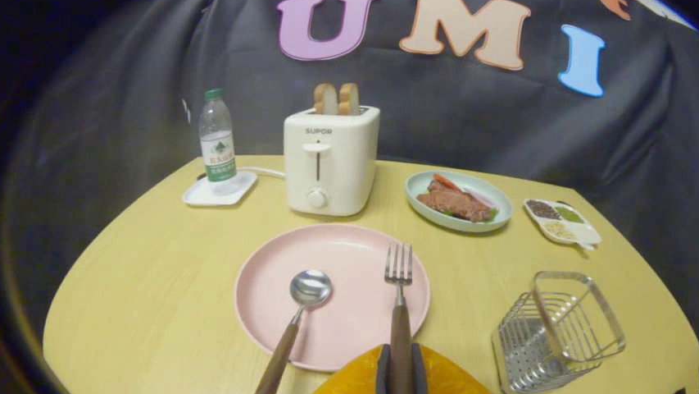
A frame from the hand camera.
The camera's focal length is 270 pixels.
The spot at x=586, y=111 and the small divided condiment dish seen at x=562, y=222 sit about 0.510 m from each other.
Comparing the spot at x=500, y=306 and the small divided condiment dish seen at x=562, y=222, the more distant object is the small divided condiment dish seen at x=562, y=222.
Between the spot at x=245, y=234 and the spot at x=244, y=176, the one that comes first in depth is the spot at x=245, y=234.
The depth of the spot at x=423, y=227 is 0.411 m.
